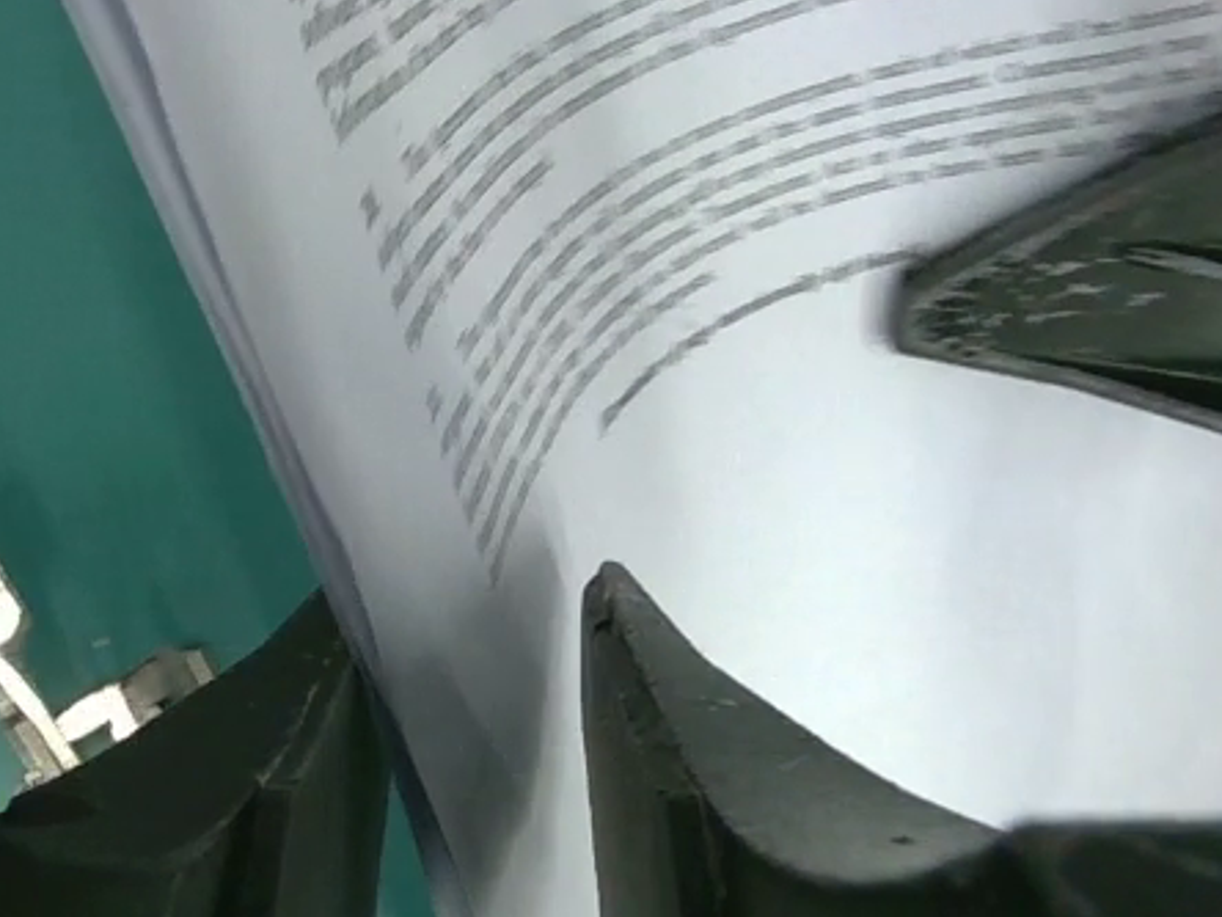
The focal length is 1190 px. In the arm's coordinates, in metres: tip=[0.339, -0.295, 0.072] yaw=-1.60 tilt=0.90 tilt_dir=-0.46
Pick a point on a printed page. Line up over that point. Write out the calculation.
Printed page: pixel (620, 45)
Spot straight below the gripper: (482, 592)
Gap right in the image ≈ 0.025 m
Gap up in the image ≈ 0.072 m
Image right, in the arm's axes = (cos(yaw), sin(yaw)) = (cos(-1.60), sin(-1.60)) = (-0.029, -1.000)
Image up, in the arm's axes = (-sin(yaw), cos(yaw)) = (1.000, -0.029)
Move = gap right * image right + gap up * image up = 0.025 * (-0.029, -1.000) + 0.072 * (1.000, -0.029) = (0.071, -0.027) m
New position = tip + move = (0.339, -0.295) + (0.071, -0.027) = (0.410, -0.322) m
Length of the move = sqrt(0.071^2 + (-0.027)^2) = 0.076 m
Lined up to begin with (within 0.02 m)? 0.076 >= 0.02, so no
